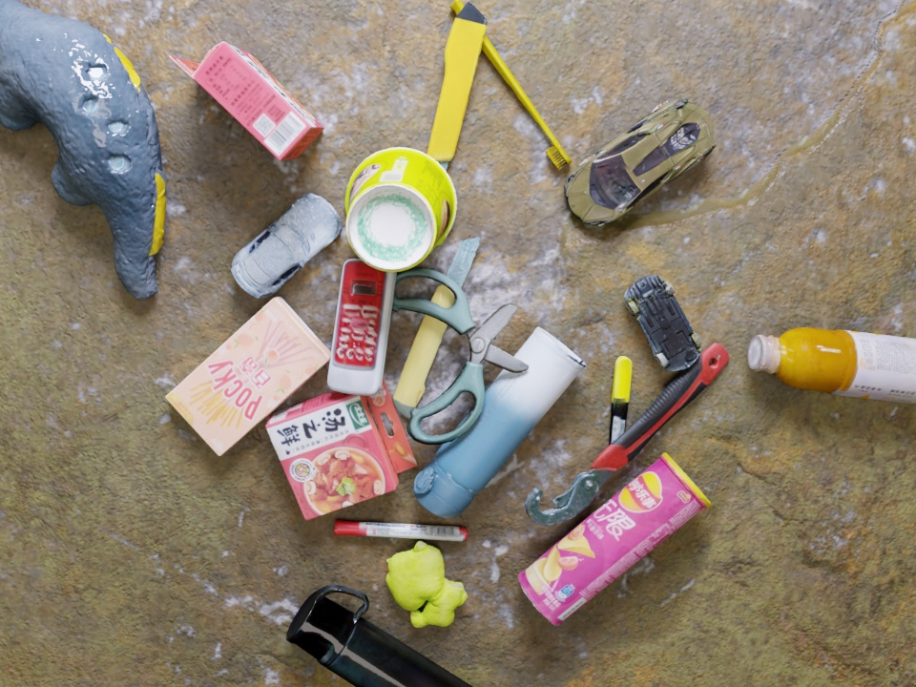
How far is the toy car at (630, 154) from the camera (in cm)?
86.2
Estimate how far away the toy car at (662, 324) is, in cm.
90.3
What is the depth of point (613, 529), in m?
0.902
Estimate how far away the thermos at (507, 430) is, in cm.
90.3
